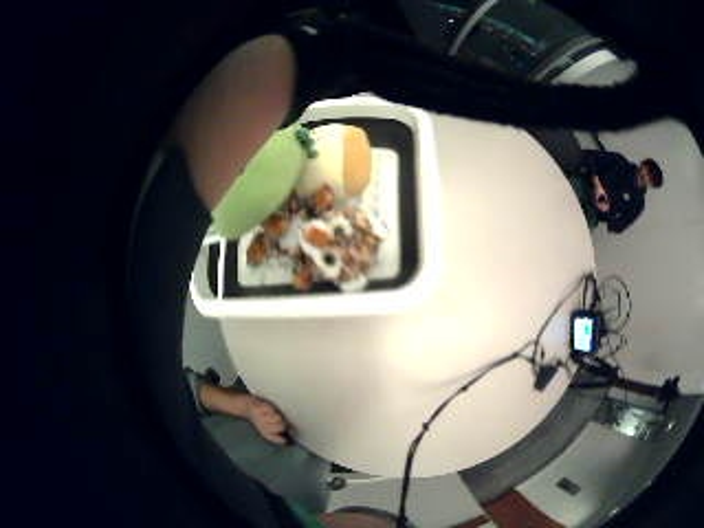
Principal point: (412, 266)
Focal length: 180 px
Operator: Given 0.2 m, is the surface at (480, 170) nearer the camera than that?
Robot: No.
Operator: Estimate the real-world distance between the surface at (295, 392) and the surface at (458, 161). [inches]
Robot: 25.3 in.
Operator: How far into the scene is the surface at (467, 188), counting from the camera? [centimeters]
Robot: 39.5 cm.
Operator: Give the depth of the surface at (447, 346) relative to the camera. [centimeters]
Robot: 32.3 cm.
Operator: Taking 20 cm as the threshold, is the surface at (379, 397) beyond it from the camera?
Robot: Yes.
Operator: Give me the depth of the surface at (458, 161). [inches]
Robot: 16.0 in.
